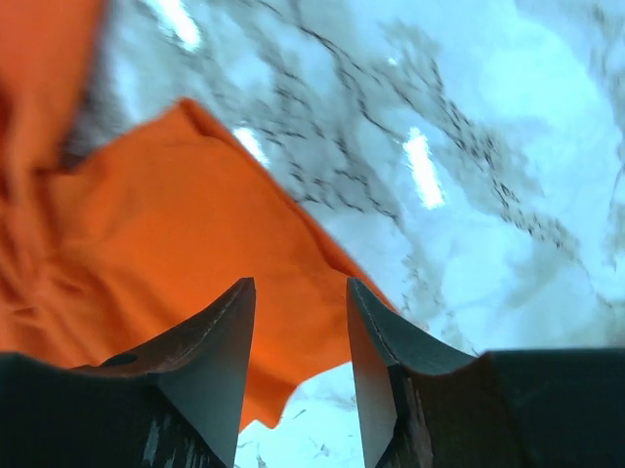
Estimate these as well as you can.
The distance from the camera to the surface at (461, 201) is 167 mm.
Measured from the camera, the surface at (174, 387) is 67 mm away.
The range from the camera to the surface at (253, 434) is 261 mm.
The camera is separated from the surface at (81, 300) by 200 mm.
Of the surface at (50, 328) and the surface at (107, 91), the camera is farther from the surface at (50, 328).
The z-distance from the camera to the surface at (560, 260) is 177 mm.
